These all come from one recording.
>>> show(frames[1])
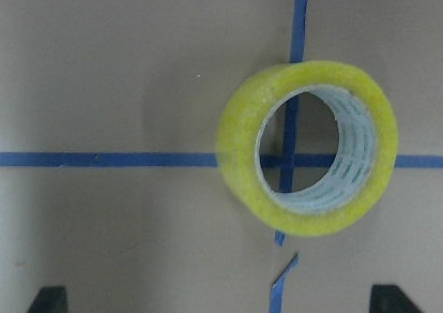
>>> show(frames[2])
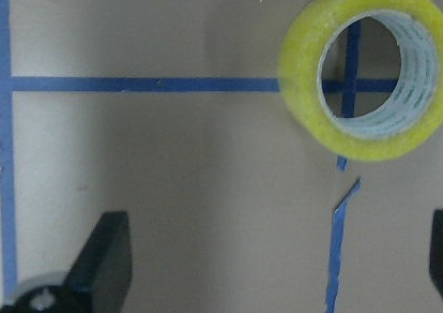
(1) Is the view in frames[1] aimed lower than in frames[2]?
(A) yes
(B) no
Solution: (B) no
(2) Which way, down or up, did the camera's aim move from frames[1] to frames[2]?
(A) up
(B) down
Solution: (B) down
